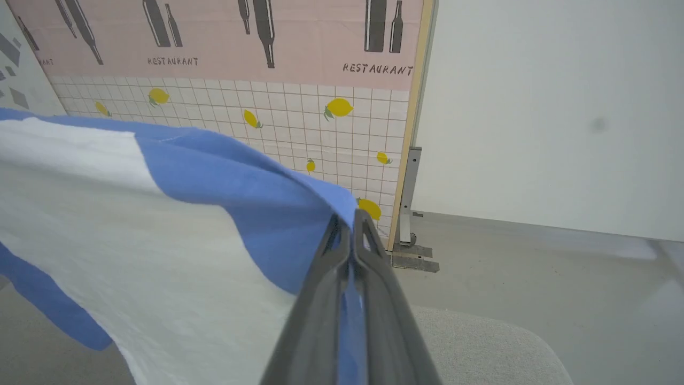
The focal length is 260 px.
Query: Which is farther out, pixel column 616, row 71 or pixel column 619, row 210? Answer in JSON.
Result: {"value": "pixel column 619, row 210"}
Query: how far pixel column 619, row 210 from pixel column 159, row 23
I need it in m. Answer in JSON.
Result: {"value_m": 1.633}
Query: Quick one: depth of pixel column 434, row 50 (m)? Answer in JSON.
Result: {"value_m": 0.769}
Query: Give me the range from the camera to pixel column 420, row 20. I need it in m. Answer in JSON.
Result: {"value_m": 0.580}
Query: Is pixel column 619, row 285 farther from the camera than pixel column 159, row 23, or is it the other way around? Answer in JSON.
Result: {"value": "pixel column 619, row 285"}
